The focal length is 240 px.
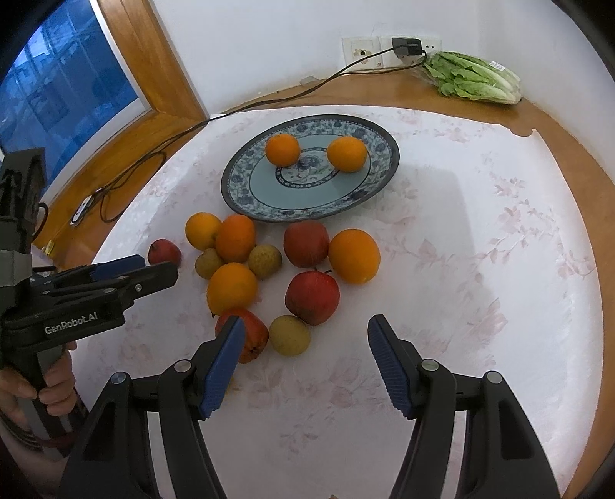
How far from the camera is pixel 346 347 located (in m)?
0.134

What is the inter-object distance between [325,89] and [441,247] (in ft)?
1.285

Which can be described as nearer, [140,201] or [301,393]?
[301,393]

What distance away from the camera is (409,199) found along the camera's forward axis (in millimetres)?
181

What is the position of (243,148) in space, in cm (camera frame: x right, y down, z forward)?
(-7.6, -12.7, 24.8)

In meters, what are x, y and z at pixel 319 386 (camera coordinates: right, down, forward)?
(0.007, 0.076, 0.125)

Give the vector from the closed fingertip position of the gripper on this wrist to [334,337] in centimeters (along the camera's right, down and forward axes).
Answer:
(1.5, 1.3, 1.0)

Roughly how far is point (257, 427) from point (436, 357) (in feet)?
0.384

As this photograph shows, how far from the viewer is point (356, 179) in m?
0.198

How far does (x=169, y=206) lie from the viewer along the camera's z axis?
0.843 feet

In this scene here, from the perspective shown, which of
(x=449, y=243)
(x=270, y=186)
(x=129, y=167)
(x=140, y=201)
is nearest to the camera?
(x=449, y=243)

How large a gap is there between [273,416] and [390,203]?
178 mm

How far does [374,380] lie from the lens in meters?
0.119

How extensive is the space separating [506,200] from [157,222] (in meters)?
0.377

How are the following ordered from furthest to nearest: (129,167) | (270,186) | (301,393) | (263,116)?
(129,167)
(263,116)
(270,186)
(301,393)

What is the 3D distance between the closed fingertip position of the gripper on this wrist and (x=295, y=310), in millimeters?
11

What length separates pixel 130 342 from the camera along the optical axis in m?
0.166

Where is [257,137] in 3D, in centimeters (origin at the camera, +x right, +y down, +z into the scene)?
(-6.1, -14.4, 25.6)

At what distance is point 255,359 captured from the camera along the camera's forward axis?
14.1cm

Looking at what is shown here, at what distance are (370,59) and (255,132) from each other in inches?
13.36

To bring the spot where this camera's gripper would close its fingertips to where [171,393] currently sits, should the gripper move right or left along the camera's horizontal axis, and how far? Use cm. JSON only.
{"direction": "left", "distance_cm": 4.4}

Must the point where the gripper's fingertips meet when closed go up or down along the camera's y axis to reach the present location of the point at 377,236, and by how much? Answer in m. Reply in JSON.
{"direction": "up", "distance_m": 0.052}

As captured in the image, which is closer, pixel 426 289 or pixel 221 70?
pixel 426 289

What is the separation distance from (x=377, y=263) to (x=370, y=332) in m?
0.044

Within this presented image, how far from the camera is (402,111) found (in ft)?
0.877

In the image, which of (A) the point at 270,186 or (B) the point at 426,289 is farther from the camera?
(A) the point at 270,186

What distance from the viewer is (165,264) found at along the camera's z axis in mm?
150
